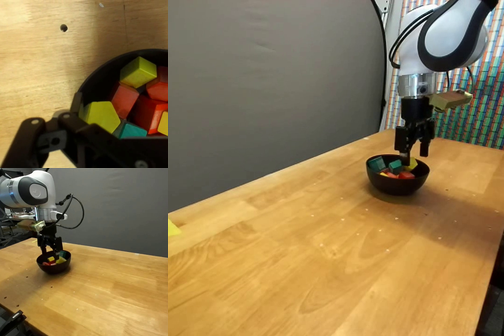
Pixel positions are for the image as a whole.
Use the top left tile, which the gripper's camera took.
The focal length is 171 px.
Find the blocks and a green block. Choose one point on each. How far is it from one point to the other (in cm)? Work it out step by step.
Blocks: at (123, 100), depth ≈ 19.9 cm
Green block: at (134, 131), depth ≈ 19.6 cm
Difference across the image ≈ 3.7 cm
Depth difference = 19.9 − 19.6 = 0.3 cm
Straight-line distance = √(difference across the image² + depth difference²) = √(3.7² + 0.3²) = 3.7 cm
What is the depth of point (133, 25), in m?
0.22
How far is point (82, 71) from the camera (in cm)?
23.6
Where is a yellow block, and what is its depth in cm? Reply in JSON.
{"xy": [102, 115], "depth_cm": 18.1}
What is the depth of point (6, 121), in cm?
25.5
